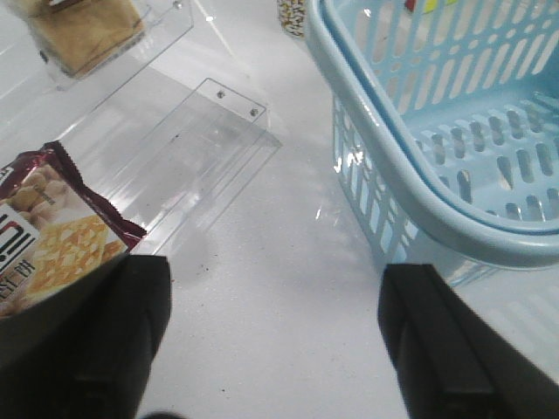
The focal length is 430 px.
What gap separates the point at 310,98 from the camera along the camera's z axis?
48.0cm

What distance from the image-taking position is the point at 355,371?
0.334 metres

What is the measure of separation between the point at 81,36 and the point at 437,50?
11.32 inches

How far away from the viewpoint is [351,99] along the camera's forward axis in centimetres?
23.5

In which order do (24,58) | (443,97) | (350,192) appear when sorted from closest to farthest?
1. (350,192)
2. (443,97)
3. (24,58)

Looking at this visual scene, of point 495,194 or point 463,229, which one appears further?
point 495,194

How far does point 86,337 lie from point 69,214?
10.01 inches

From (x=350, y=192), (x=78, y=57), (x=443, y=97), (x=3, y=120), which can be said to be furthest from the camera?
(x=3, y=120)

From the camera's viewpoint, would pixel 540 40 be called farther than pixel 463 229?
Yes

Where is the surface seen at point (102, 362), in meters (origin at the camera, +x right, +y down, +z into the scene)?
(-0.031, 0.030, 0.075)

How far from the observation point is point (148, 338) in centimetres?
9.4

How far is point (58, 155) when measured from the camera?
0.970 feet

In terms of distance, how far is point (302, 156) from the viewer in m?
0.439

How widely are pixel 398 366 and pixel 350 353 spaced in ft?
0.861

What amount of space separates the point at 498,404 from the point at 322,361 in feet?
0.950

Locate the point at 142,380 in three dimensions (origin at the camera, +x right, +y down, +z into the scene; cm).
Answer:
(-2.9, 4.0, 9.2)

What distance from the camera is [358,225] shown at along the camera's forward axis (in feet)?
1.303

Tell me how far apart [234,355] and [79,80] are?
0.248 metres

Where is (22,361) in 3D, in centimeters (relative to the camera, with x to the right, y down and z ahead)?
(-3.9, 2.6, 6.6)

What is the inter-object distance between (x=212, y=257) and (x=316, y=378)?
134 millimetres

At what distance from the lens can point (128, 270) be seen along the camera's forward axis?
0.341ft

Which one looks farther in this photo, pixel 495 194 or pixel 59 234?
pixel 495 194

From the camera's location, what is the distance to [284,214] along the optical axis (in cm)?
40.6
